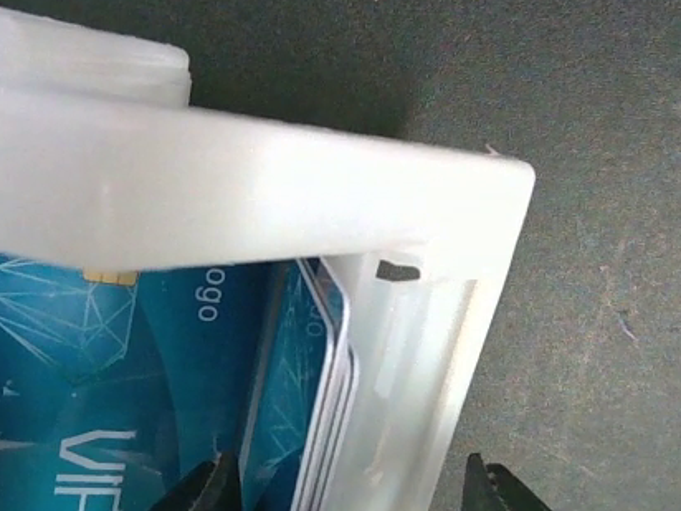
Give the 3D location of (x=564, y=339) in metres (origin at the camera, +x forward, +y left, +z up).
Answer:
(0.124, -0.043, -0.016)

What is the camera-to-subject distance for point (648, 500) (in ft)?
0.442

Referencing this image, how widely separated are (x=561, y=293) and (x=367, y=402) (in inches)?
2.33

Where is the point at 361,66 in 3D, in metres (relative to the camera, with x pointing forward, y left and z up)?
(0.111, -0.004, 0.032)

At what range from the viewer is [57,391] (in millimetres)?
108

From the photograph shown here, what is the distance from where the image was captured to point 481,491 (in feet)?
0.264

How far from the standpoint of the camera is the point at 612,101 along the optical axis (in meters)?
0.112

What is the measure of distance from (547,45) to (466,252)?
53 millimetres

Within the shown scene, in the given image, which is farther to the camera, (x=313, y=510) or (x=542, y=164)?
(x=542, y=164)

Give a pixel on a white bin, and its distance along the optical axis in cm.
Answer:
[232, 167], 5.7 cm

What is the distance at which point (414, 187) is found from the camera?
0.228 ft

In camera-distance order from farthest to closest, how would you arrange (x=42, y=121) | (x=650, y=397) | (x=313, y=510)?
(x=650, y=397) → (x=313, y=510) → (x=42, y=121)

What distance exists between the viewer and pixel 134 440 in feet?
0.367

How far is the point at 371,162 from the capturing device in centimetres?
6.6

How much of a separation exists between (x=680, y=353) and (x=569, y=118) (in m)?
0.052

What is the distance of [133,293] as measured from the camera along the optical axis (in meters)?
0.107

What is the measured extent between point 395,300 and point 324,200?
1.7cm

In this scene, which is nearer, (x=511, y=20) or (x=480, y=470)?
(x=480, y=470)
